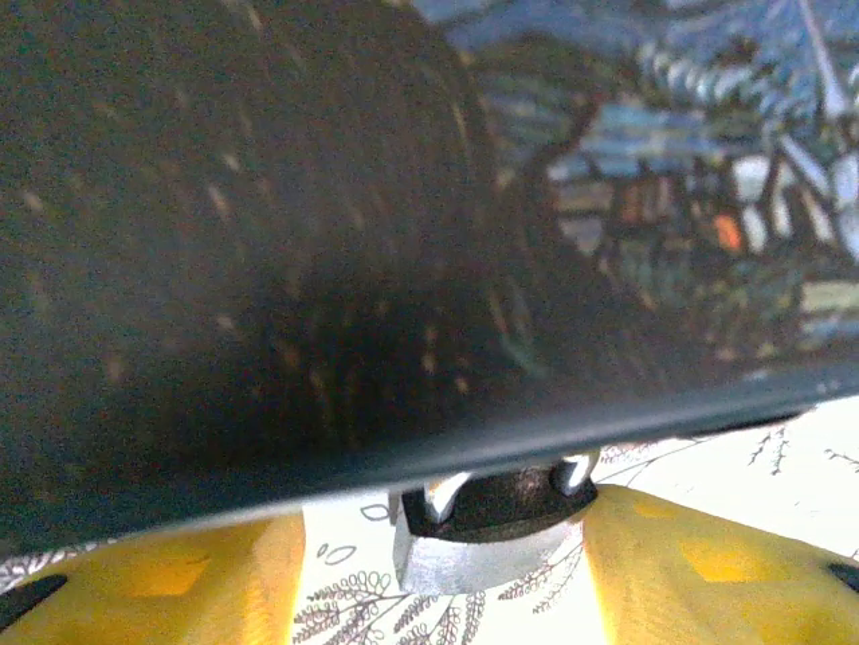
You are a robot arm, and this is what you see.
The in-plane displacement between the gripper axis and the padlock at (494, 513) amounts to 0.7 centimetres right and 1.3 centimetres up.
